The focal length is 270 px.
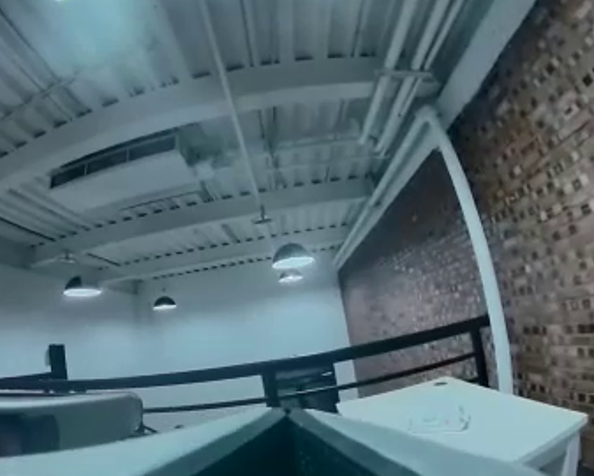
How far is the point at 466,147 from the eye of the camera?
5.675 feet

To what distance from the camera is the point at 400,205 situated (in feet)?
9.646

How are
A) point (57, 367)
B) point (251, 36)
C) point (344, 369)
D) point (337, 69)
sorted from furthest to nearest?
point (344, 369) → point (57, 367) → point (337, 69) → point (251, 36)

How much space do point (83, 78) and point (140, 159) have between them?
769 mm

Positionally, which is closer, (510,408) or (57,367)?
(510,408)

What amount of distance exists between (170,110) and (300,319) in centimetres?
421.5

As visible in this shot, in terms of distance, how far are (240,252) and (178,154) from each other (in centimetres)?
263.6

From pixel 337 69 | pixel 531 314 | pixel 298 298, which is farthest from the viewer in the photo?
pixel 298 298

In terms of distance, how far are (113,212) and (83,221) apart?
20.65 inches

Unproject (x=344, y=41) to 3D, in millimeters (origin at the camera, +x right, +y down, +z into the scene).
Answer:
(348, -1443, 1755)

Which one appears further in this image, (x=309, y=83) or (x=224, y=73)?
(x=309, y=83)

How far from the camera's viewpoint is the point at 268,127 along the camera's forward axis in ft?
8.147

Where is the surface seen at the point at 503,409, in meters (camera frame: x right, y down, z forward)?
(0.691, 0.539, 0.640)

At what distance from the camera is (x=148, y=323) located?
15.311 feet

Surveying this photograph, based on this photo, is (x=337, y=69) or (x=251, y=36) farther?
(x=337, y=69)

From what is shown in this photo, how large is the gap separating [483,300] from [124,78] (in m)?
3.040

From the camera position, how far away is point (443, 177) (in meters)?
2.069

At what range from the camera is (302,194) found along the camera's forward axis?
141.24 inches

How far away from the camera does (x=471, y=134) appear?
164.9 centimetres

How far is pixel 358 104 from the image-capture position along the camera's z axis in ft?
7.790

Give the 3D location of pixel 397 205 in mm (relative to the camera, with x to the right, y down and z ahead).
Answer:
(1161, -393, 3019)

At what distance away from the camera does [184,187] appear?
270.1cm

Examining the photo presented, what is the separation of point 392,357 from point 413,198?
7.965ft
